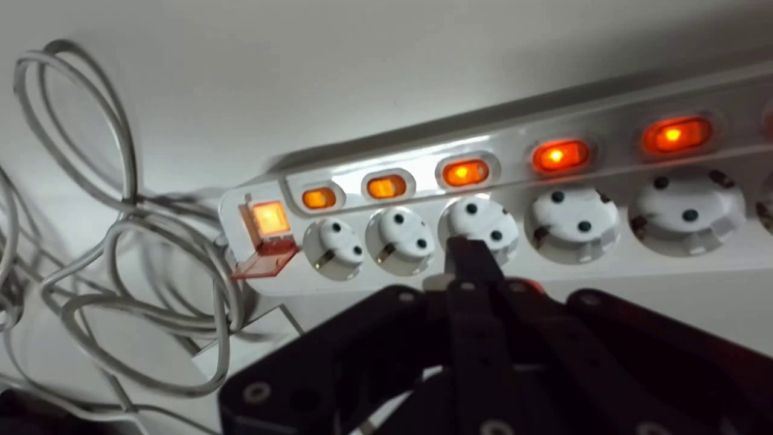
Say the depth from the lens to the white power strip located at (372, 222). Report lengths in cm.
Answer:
23.9cm
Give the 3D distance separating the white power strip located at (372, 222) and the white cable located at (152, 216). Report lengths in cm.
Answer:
19.6cm
